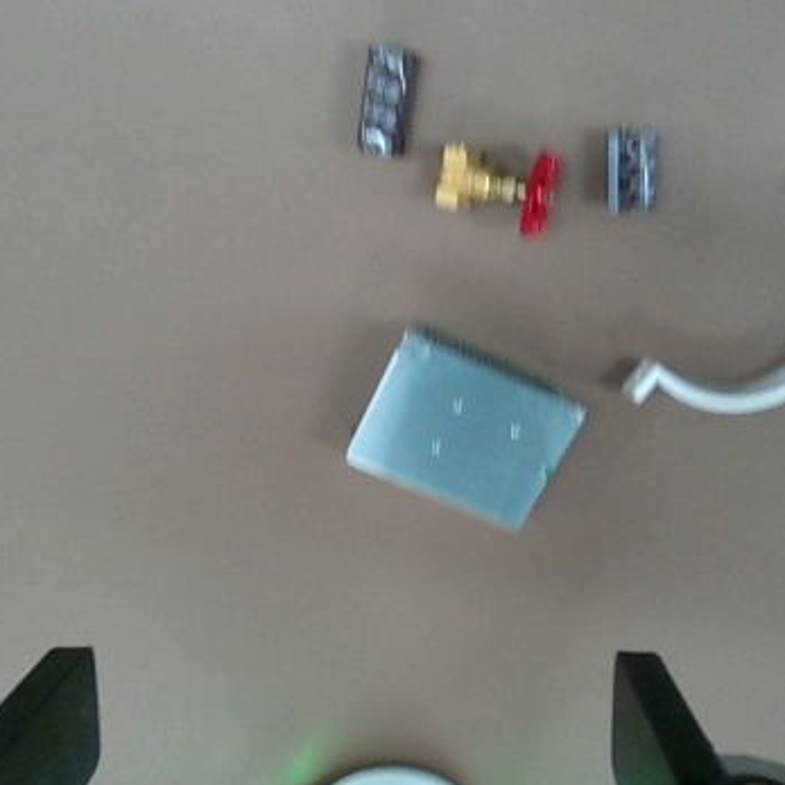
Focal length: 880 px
[request] How far should the hand move laterally to line up with the grey box at column 467, row 430? (in centimetres) No need to be exact. Number only. Use signs: + is right.
[reply] 5
[request] Determine if the end effector, advanced 90 centimetres along its pointing direction, would still be short of the grey box at column 467, row 430. (yes/no)
[reply] No
